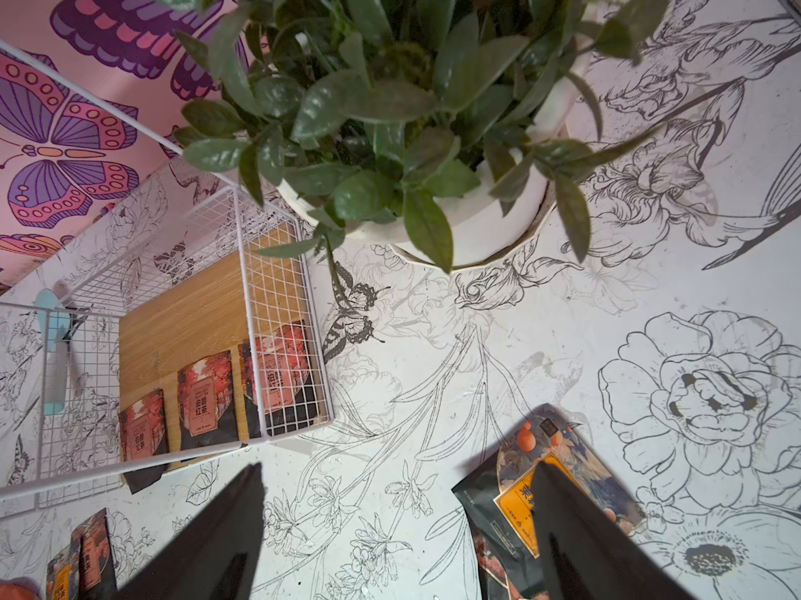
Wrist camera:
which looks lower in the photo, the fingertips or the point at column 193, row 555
The point at column 193, row 555.

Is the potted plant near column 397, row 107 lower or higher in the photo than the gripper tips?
Higher.

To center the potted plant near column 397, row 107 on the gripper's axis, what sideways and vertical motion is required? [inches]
0.0 in to the left; 3.5 in up.

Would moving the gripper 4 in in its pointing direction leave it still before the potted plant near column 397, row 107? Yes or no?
No.

